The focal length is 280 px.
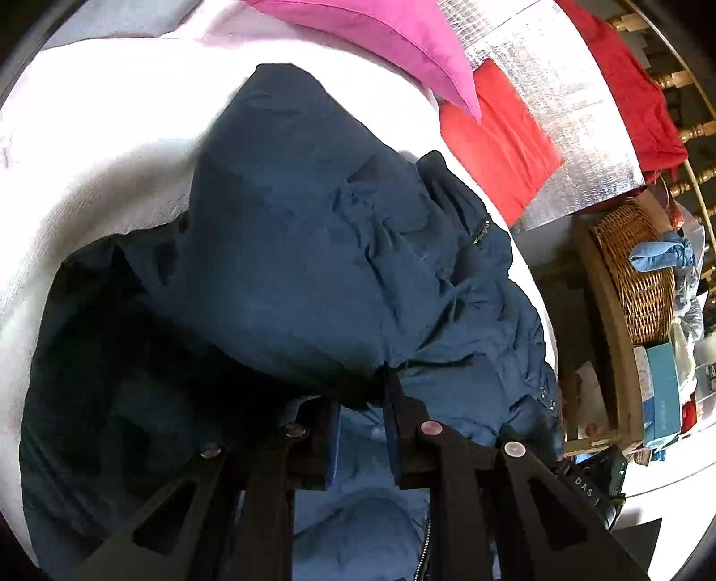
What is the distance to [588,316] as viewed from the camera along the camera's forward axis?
2.715ft

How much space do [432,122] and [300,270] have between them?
1.321 feet

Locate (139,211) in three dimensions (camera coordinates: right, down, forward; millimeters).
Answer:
(-106, -46, 97)

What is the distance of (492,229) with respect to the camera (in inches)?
10.58

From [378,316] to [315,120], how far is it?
4.43 inches

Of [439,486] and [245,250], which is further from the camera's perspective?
[245,250]

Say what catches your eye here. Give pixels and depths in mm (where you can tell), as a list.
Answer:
- wicker basket [640,301]
- pink pillow [381,40]
- white bed cover [90,178]
- red cloth [497,151]: 536 mm
- dark navy padded jacket [304,267]: 111 mm

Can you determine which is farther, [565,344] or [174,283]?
[565,344]

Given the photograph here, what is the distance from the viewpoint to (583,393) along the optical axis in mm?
682

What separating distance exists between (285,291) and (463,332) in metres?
0.107

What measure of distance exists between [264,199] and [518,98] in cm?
82.3

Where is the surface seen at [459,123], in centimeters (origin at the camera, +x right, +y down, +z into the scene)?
(22.8, -40.8, 48.4)

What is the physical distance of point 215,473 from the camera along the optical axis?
0.056 m

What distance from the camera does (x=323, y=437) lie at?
0.263 ft

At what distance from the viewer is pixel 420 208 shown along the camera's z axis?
177 millimetres

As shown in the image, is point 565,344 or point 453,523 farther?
point 565,344

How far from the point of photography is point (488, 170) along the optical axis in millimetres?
542

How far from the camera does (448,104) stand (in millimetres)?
470
